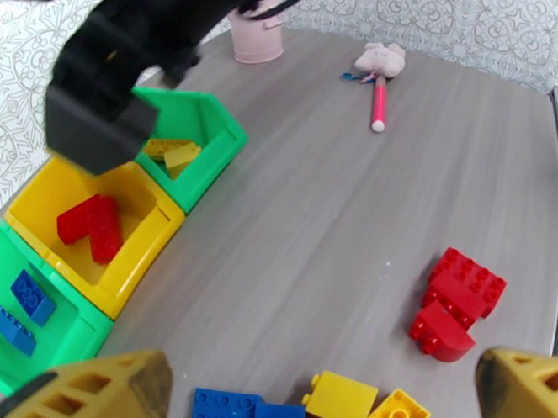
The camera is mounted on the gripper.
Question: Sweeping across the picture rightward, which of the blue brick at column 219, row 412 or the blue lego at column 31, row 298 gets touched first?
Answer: the blue lego

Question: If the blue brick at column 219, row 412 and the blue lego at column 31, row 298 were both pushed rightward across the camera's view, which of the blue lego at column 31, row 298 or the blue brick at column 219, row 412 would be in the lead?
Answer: the blue brick

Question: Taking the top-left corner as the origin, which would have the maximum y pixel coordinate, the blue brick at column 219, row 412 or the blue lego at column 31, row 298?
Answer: the blue brick

